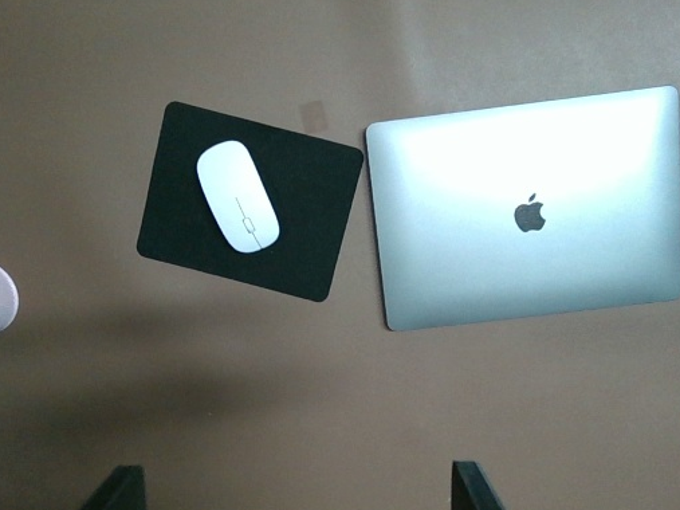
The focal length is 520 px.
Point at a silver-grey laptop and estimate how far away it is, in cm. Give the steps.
Pixel: (539, 208)
Endpoints: (520, 104), (544, 312)
Span in pixels = sqrt((544 - 520)^2 + (312 - 104)^2) = 209 px
Actual span ≈ 20.8 cm
Depth = focal length * actual span / span in pixels = 520 * 20.8 / 209 = 51.8 cm
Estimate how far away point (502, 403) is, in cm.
55.2
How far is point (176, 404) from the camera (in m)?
0.567
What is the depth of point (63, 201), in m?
0.538
